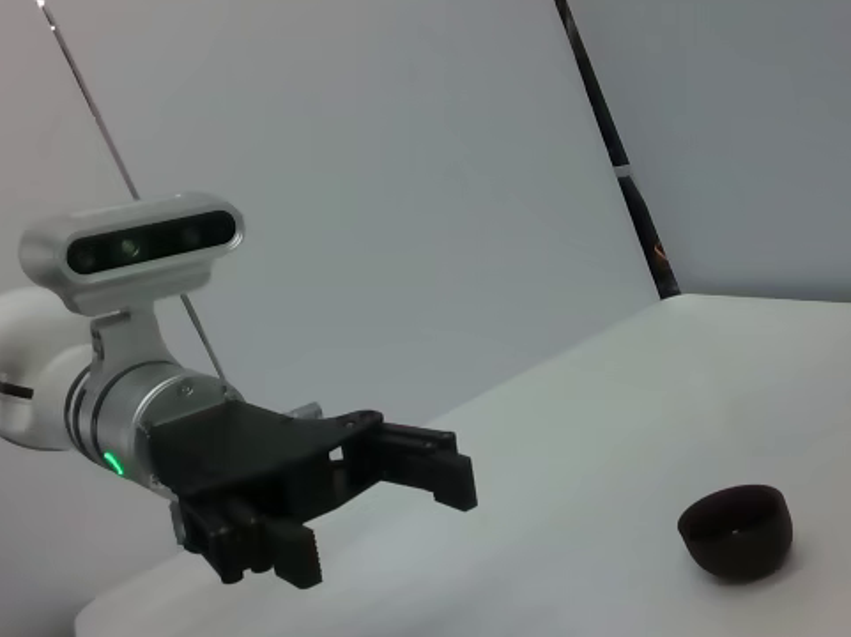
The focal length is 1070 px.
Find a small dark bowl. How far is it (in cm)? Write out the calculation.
Location: (736, 529)
Endpoints: (692, 558), (788, 510)
Apparent size = √((788 - 692)² + (558 - 510)²) = 107 px
Actual size ≈ 5.0 cm
Distance = focal length · actual size / apparent size = 1070 · 5.0 / 107 = 50.0 cm
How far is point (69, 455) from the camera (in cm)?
81.9
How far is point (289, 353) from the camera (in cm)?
88.2
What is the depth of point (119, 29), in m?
0.811
